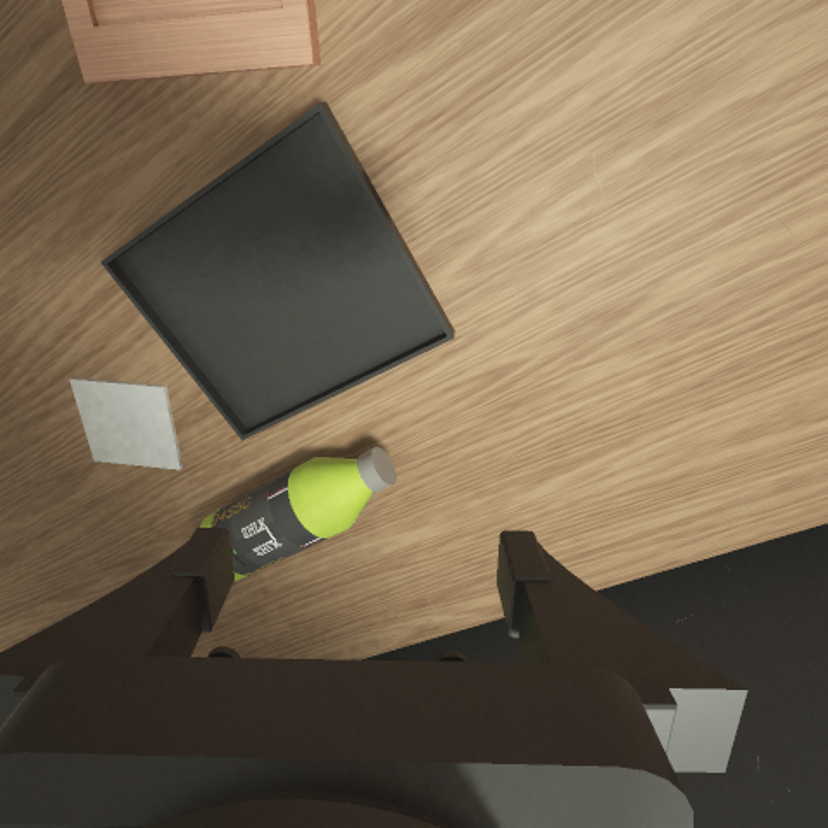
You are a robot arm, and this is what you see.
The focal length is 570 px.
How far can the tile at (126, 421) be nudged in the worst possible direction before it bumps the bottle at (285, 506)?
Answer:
4.4 cm.
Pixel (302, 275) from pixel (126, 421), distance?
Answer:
19.9 cm.
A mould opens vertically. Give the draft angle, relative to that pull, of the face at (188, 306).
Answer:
90 deg.
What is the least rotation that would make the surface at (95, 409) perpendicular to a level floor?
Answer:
90 deg.
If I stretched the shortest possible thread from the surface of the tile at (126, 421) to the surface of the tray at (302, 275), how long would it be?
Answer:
3.3 cm.
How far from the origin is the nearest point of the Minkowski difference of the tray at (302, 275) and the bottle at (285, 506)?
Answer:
3.5 cm.
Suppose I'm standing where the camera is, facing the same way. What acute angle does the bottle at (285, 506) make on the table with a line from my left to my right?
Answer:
34 deg.
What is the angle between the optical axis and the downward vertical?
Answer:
31 deg.
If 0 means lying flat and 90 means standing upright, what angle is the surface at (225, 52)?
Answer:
0 deg.
